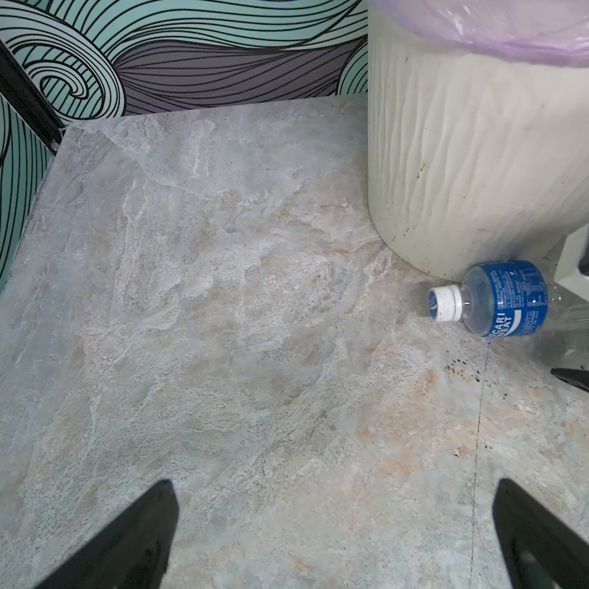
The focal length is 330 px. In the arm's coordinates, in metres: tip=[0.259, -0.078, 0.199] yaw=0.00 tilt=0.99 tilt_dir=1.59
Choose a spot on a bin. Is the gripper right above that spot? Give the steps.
Bin: pixel (482, 153)
Going straight down, the gripper lands at: (339, 502)
Gap right in the picture ~ 0.099 m
Gap up in the picture ~ 0.185 m
Picture right, in the arm's axes = (cos(yaw), sin(yaw)) = (cos(0.00), sin(0.00)) = (1.000, 0.000)
Picture up, in the arm's axes = (-sin(yaw), cos(yaw)) = (0.000, 1.000)
Move = gap right * picture right + gap up * picture up = 0.099 * (1.000, 0.000) + 0.185 * (0.000, 1.000) = (0.099, 0.185) m
New position = tip + move = (0.259, -0.078) + (0.099, 0.185) = (0.358, 0.107) m
Distance to move = sqrt(0.099**2 + 0.185**2) = 0.210 m
Lined up (within 0.02 m)? 0.210 >= 0.02, so no
